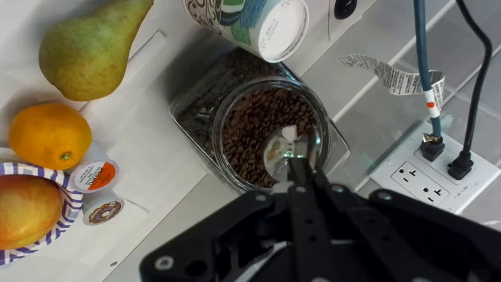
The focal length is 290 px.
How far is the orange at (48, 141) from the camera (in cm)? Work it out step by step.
Physical size: about 5.9 cm
Edges: (42, 166), (58, 104)
Size in the image = sqrt((58 - 42)^2 + (166 - 104)^2) = 64 px
Distance from the camera = focal length * physical size / size in the image = 290 * 5.9 / 64 = 26.7 cm
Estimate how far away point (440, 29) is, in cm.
46.5
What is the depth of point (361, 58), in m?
0.386
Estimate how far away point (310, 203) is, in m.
0.115
